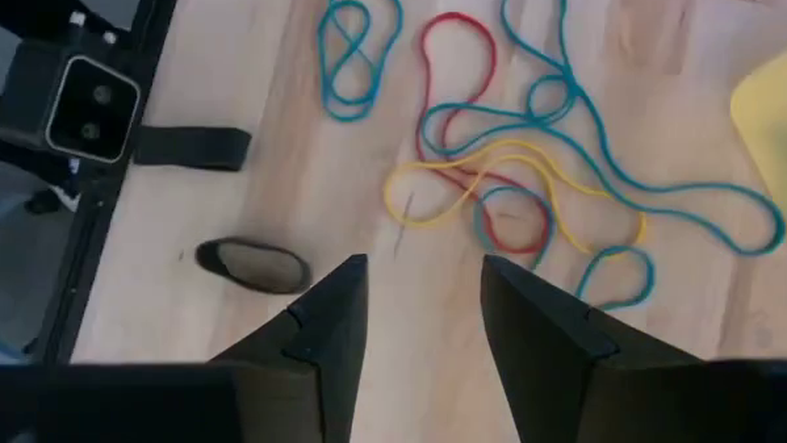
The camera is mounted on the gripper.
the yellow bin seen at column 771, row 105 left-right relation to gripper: right
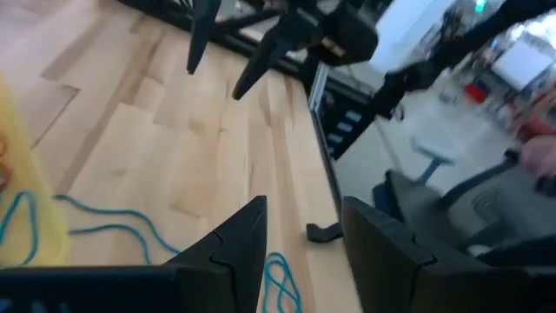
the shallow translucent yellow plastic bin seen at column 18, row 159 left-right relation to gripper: left
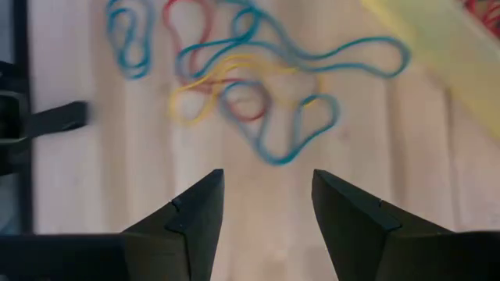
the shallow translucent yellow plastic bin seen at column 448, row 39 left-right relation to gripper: right
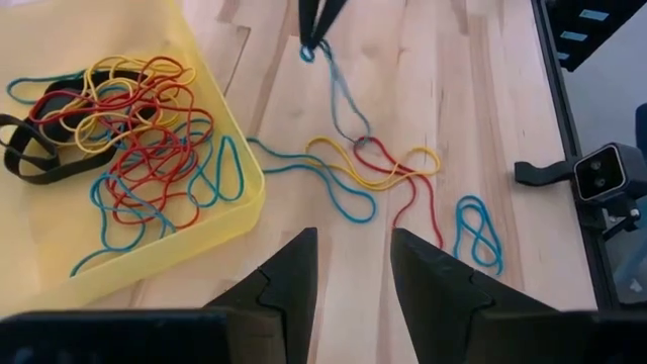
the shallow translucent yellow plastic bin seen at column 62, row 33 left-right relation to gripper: left
